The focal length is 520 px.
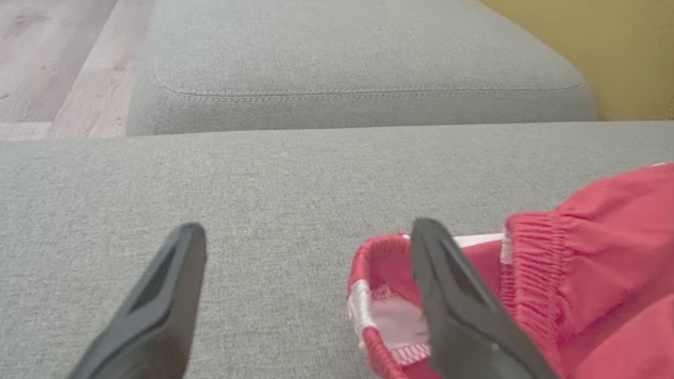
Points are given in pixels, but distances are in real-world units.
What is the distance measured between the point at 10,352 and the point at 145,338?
17.1 centimetres

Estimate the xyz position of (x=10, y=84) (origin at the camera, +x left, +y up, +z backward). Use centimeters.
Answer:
(84.3, 27.1, -128.3)

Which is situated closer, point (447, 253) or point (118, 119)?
point (447, 253)

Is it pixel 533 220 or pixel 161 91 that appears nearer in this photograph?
pixel 533 220

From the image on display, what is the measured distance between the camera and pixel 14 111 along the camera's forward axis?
116.7 cm

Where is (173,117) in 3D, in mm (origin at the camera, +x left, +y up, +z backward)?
(173, 76, -538)

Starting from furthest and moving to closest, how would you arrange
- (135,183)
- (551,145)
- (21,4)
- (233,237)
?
(21,4)
(551,145)
(135,183)
(233,237)

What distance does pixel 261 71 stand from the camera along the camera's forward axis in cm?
56.1

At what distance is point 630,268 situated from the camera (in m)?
0.184

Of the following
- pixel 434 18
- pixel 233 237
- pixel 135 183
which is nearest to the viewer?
pixel 233 237

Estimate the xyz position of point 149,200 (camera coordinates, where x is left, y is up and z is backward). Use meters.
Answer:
(0.109, -0.007, -0.296)

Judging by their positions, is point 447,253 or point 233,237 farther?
point 233,237

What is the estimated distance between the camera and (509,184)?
0.334 metres

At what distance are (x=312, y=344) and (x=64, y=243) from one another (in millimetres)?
142

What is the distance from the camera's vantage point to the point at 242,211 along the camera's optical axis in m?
0.290

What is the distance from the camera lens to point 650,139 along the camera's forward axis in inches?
16.66

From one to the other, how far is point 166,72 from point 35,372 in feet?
1.403

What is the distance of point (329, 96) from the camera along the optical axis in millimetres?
562

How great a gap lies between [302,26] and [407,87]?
15.9 cm

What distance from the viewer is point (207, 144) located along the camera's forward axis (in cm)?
37.6

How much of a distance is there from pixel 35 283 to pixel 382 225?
17.5 cm

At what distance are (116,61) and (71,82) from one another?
17.3 centimetres

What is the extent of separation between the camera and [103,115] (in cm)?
118.2
